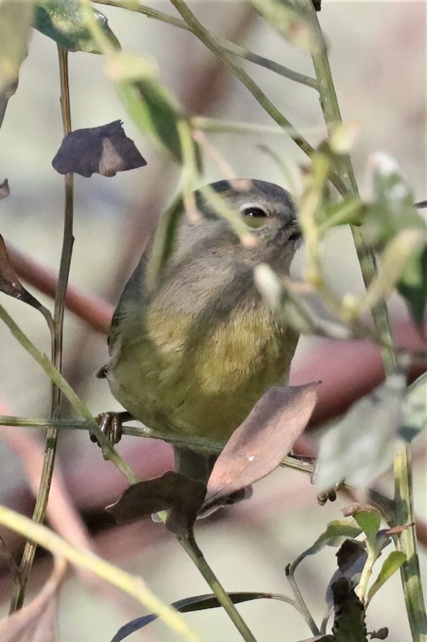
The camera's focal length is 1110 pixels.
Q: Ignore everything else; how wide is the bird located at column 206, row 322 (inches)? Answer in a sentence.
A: I'd put it at 2.1 inches.
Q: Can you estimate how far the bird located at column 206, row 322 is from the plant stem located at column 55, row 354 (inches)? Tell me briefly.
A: Just about 3.3 inches.
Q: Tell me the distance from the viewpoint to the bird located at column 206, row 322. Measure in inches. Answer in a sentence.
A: It's roughly 12.7 inches from the lens.
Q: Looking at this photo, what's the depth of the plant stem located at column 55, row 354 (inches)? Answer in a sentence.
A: That's 9.7 inches.
